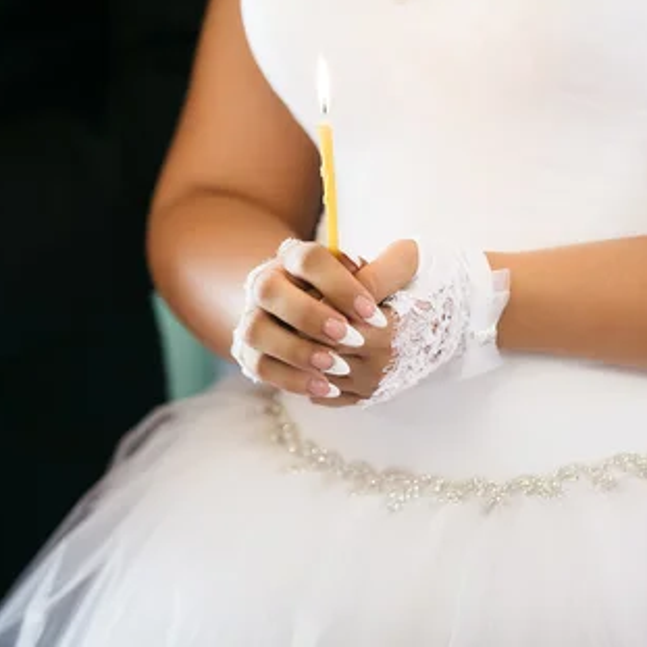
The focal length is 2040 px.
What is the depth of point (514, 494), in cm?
138.3
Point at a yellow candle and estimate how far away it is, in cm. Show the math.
Pixel: (327, 157)
Edges: (319, 55), (335, 252)
Apparent span = sqrt((335 - 319)**2 + (252 - 55)**2) = 198 px
True span ~ 11.5 cm
Distance = focal length * true span / apparent span = 2040 * 11.5 / 198 = 118.5 cm
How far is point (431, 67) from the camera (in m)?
1.449
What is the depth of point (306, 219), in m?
1.625
